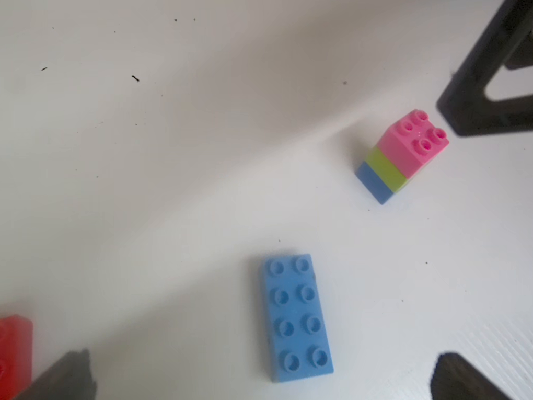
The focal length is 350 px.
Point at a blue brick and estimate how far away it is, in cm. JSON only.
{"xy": [298, 333], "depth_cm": 19.8}
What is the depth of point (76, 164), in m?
0.244
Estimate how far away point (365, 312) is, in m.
0.229
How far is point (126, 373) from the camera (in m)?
0.192
